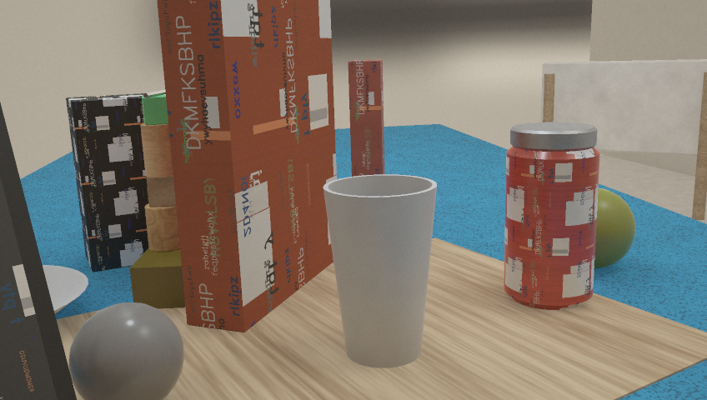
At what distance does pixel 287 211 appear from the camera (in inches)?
21.28

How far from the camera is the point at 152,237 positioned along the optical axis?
0.568 metres

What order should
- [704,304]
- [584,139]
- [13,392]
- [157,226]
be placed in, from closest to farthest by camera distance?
[13,392] < [584,139] < [704,304] < [157,226]

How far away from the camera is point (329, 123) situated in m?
0.615

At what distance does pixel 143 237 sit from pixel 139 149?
0.285 ft

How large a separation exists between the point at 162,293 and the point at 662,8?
490.3 cm

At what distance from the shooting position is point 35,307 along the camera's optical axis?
0.337 meters

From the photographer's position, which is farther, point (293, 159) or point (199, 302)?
point (293, 159)

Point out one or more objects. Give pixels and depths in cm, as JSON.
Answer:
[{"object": "ball", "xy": [127, 354], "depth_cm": 35.2}, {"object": "box", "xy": [366, 117], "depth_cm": 73.4}]

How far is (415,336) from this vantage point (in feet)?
1.404

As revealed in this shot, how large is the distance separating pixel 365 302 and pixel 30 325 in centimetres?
18.8

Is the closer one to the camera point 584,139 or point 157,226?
point 584,139

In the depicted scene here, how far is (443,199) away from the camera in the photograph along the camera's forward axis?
35.38 inches

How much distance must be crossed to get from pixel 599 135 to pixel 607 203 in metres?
1.248

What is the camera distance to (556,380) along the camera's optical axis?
402mm

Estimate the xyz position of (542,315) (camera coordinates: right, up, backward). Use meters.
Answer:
(0.142, -0.087, -0.500)

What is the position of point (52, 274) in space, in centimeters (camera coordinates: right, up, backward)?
(-25.9, -6.4, -57.0)

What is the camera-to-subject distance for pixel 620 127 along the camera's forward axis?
170.4 cm
